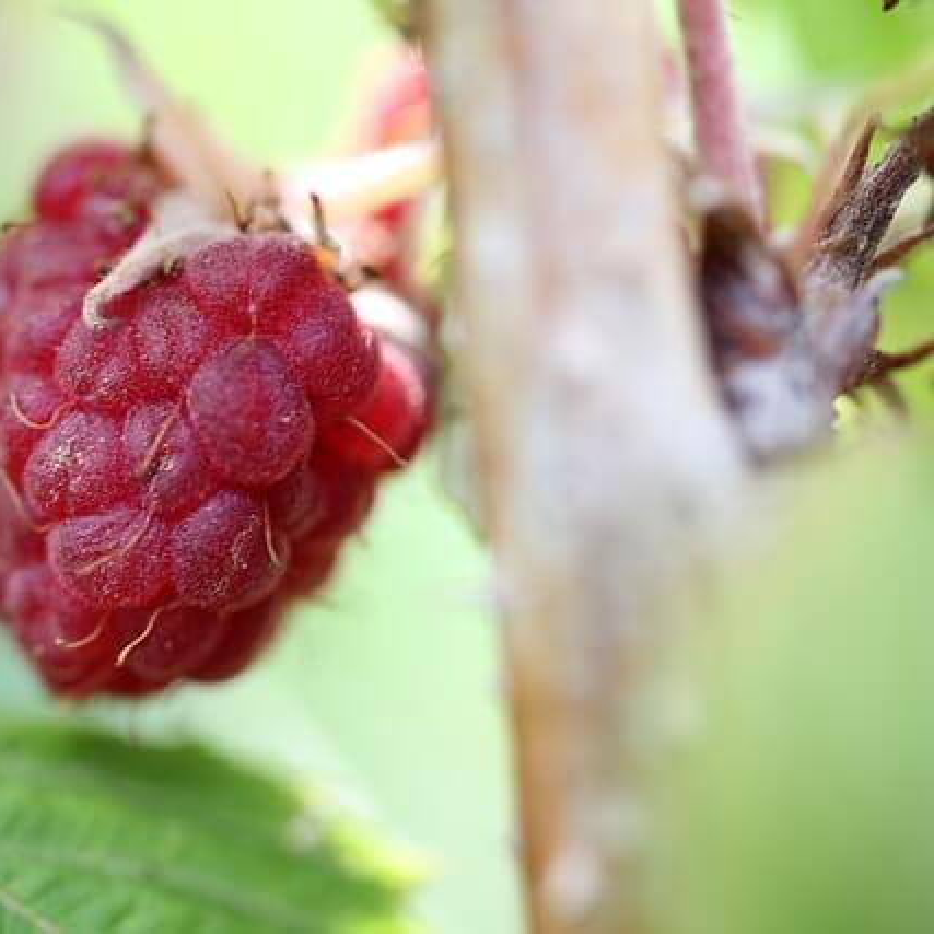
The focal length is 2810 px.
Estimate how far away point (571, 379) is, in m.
0.079
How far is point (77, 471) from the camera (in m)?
0.099
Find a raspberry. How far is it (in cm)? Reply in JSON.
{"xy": [156, 434], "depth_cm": 9.9}
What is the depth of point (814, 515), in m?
0.078
